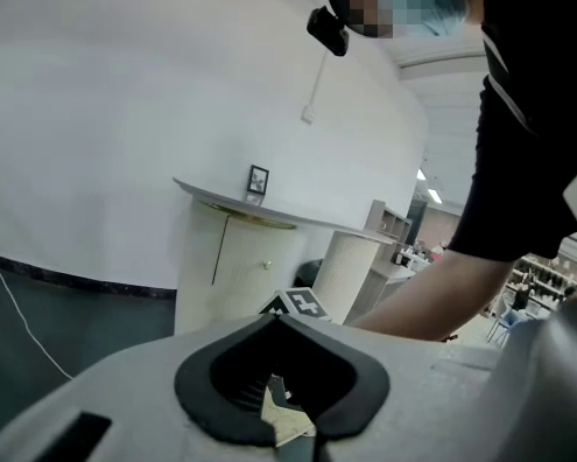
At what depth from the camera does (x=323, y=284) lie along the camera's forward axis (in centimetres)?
106.1

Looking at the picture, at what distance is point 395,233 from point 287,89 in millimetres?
1888

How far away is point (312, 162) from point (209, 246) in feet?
3.022

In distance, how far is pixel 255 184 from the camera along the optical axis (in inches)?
37.12

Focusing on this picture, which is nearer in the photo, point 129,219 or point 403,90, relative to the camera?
point 129,219

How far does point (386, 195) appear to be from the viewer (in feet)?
5.767

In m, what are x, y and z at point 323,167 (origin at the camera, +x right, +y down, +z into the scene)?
(0.249, -0.446, 1.191)

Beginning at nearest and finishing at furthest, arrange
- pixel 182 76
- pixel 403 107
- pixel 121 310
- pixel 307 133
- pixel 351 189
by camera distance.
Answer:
pixel 182 76
pixel 121 310
pixel 307 133
pixel 351 189
pixel 403 107

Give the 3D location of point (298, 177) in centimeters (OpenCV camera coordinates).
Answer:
(7.0, -34.3, 111.0)

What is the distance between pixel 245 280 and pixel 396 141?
2.042 meters

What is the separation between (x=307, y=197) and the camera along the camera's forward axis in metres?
1.193

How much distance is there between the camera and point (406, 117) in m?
1.629

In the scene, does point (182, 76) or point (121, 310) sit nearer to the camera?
point (182, 76)

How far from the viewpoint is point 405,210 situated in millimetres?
2136

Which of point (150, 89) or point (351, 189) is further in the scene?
point (351, 189)

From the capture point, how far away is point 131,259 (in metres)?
0.729

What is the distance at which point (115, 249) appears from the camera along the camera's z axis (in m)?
0.667

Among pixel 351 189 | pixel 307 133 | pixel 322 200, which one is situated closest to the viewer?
pixel 307 133

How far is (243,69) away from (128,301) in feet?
4.744

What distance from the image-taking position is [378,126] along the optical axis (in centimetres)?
139.7

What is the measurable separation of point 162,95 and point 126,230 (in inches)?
26.94

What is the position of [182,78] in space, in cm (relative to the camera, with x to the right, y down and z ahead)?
(-48.8, -72.7, 58.7)

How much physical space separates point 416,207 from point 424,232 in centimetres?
375.5
